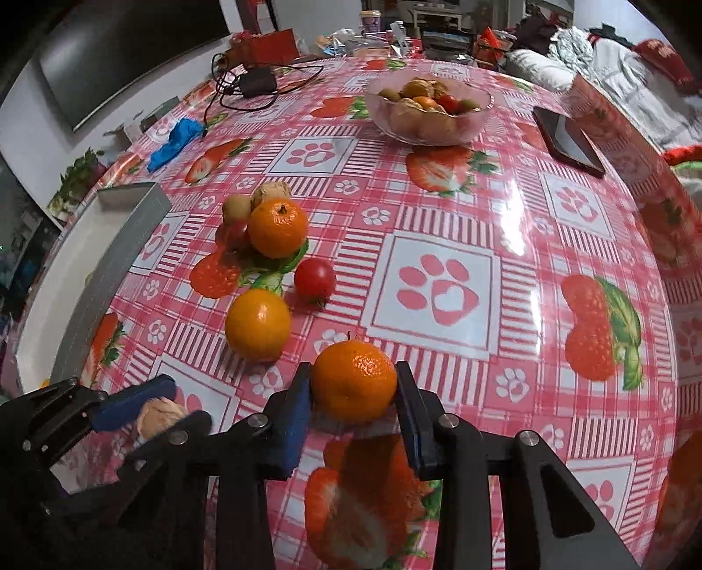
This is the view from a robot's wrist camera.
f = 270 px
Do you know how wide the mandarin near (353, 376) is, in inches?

roughly 1.3 inches

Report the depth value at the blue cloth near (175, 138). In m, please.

roughly 0.294 metres

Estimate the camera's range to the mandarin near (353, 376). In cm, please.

roughly 9.5 centimetres

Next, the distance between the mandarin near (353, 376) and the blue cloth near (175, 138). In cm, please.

roughly 43.8 centimetres

